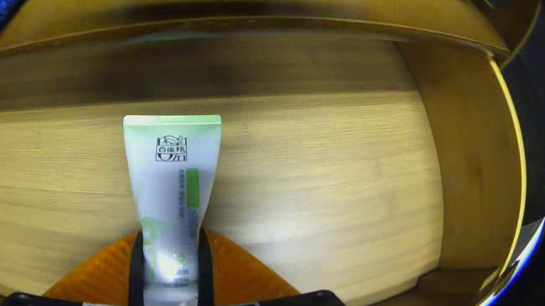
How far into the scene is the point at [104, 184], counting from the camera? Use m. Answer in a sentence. From the viewpoint of this photo, the point at [104, 184] is 0.178 metres away.
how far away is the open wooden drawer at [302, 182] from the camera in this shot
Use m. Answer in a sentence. The open wooden drawer at [302, 182] has a depth from the camera of 0.209 metres.
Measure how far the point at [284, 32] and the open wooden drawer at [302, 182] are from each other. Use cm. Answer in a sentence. The straight-line distance between the point at [284, 32] and the open wooden drawer at [302, 182] is 13.0 centimetres.
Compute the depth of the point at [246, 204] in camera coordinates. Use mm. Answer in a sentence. The estimated depth of the point at [246, 204] from the camera is 196 millimetres.
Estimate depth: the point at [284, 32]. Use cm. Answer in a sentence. The range from the camera to the point at [284, 32] is 11.1 centimetres.
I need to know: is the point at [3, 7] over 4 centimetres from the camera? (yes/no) yes
